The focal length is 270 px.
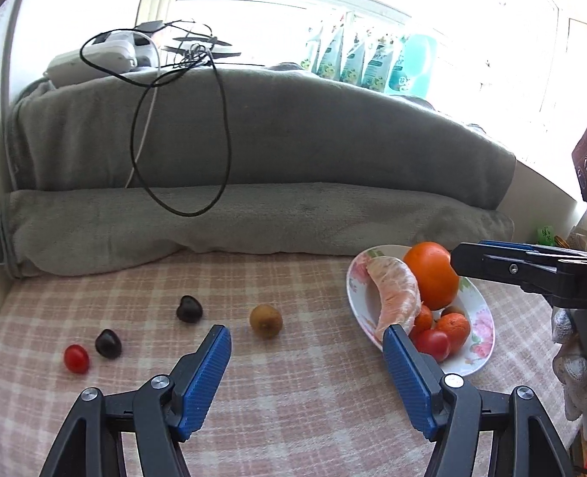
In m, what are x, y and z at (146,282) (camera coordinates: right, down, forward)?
(-0.153, 0.043, 0.243)

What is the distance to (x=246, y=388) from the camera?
178mm

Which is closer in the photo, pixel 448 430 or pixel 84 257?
pixel 448 430

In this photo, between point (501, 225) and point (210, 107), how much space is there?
1.697 ft

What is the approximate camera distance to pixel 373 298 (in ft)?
0.84

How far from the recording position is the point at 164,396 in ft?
0.21

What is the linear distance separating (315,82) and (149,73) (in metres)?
0.18

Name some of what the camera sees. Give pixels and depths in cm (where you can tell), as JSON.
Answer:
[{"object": "rolled grey blanket", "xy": [248, 223], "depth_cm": 27.2}, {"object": "kiwi", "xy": [266, 320], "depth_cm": 20.7}, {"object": "cherry tomato", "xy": [76, 358]}, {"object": "plate", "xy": [358, 292], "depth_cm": 24.3}]

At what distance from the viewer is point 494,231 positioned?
1.277ft

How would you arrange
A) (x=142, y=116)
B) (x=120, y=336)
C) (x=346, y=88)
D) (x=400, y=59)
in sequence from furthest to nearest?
(x=400, y=59), (x=346, y=88), (x=142, y=116), (x=120, y=336)

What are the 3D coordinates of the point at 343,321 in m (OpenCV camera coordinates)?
(0.048, 0.081, 0.246)

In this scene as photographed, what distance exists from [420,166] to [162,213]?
1.100 feet

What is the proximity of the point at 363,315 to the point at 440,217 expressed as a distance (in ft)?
0.77

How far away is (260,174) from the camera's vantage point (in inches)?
11.79

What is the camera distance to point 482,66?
0.92m

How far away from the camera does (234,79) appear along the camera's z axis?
0.23 metres

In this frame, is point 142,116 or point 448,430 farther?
point 142,116

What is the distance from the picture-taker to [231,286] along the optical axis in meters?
0.26
